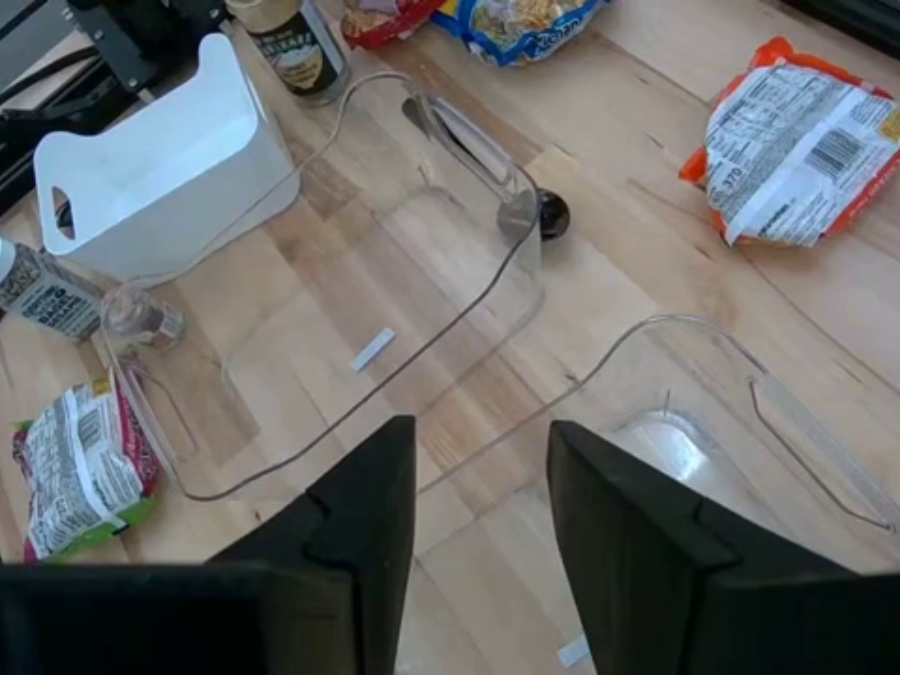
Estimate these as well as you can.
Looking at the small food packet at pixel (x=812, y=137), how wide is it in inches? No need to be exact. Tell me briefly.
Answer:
Approximately 4 inches.
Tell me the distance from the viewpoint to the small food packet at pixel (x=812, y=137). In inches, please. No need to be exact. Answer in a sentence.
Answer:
That's 14 inches.
